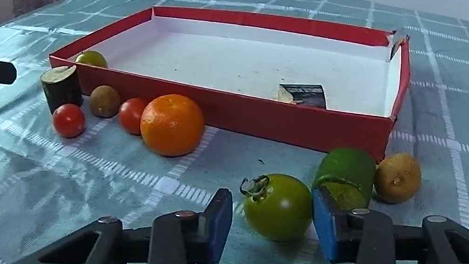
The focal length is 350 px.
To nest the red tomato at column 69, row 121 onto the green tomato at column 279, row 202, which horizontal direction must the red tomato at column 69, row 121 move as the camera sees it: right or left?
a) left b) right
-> b
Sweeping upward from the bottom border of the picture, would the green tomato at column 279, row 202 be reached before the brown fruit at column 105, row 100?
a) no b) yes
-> b
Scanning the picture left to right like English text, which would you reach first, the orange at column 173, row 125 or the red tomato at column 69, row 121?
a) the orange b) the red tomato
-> b
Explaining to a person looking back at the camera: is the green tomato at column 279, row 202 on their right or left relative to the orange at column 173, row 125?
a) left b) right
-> a
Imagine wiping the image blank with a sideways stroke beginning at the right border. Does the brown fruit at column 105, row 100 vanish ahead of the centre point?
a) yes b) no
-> b
